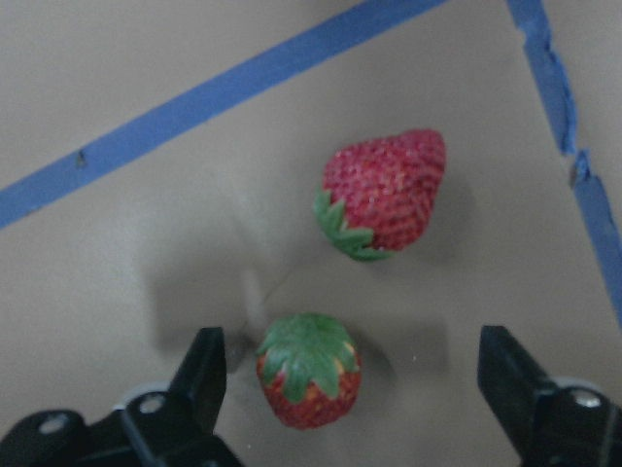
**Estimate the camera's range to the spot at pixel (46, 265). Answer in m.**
0.139 meters

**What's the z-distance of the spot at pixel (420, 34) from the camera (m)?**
0.134 meters

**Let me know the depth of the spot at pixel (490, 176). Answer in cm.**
14.3 centimeters

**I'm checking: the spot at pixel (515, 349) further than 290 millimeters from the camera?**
no

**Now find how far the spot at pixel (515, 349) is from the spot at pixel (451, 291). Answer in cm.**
2.8 centimeters

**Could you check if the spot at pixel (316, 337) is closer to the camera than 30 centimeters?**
yes

